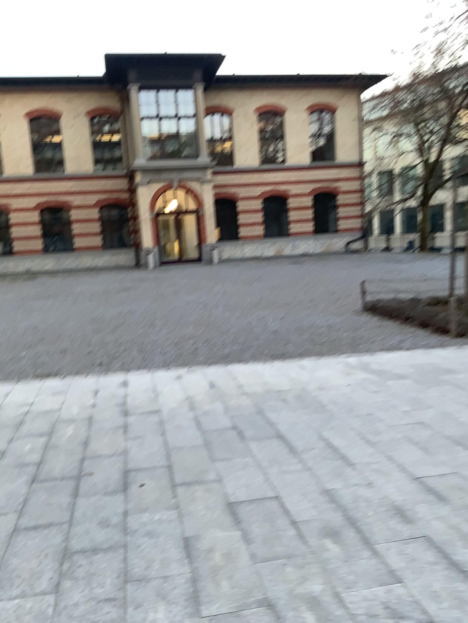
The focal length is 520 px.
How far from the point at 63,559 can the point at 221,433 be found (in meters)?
1.73

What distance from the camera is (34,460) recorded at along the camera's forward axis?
370 centimetres

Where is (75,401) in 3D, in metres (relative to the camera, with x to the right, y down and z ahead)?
(-1.50, 0.93, 4.95)

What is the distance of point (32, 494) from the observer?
10.5 feet

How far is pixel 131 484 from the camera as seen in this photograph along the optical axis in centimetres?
324

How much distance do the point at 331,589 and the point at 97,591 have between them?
1015mm

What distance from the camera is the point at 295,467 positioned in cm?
341

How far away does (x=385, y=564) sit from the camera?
2.38 metres

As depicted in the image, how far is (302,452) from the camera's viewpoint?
3641mm

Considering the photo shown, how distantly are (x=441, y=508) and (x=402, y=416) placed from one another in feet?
4.93

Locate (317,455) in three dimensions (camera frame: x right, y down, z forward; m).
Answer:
(0.58, 1.04, 3.60)

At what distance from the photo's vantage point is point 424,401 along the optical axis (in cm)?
466

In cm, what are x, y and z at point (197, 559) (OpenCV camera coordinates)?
(-17, 121, 247)

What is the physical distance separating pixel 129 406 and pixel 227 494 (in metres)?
1.92

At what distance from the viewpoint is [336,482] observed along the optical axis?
3189mm

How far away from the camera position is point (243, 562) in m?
2.44
